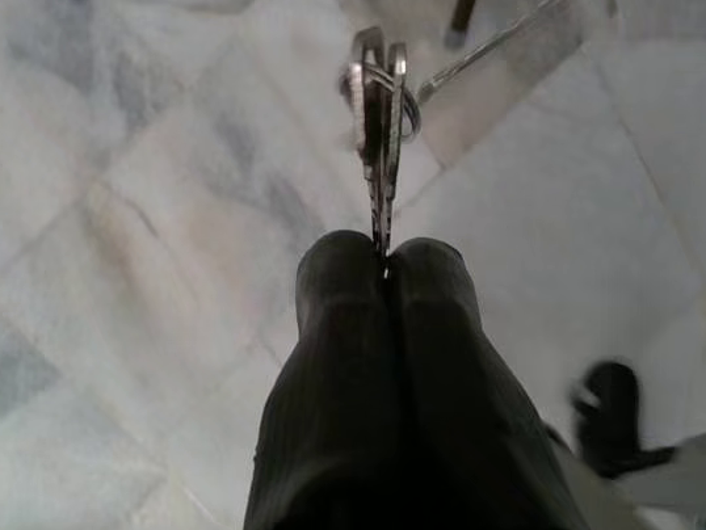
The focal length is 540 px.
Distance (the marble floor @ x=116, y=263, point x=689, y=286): 0.709 m
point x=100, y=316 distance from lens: 0.642 m
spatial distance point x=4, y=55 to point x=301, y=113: 0.379 m
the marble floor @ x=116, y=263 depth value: 0.645 m
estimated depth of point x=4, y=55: 0.646 m
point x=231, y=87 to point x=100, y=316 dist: 0.325 m
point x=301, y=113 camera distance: 0.656 m
